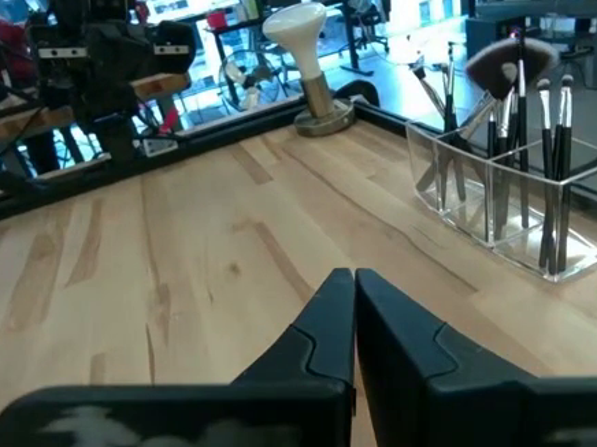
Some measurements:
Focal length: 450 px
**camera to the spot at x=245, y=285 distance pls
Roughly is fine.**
approx. 0.39 metres

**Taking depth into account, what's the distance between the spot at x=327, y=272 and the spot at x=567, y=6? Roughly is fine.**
approx. 3.46 metres

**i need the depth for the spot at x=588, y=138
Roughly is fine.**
approx. 2.25 metres

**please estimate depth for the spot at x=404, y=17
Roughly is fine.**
approx. 4.73 metres

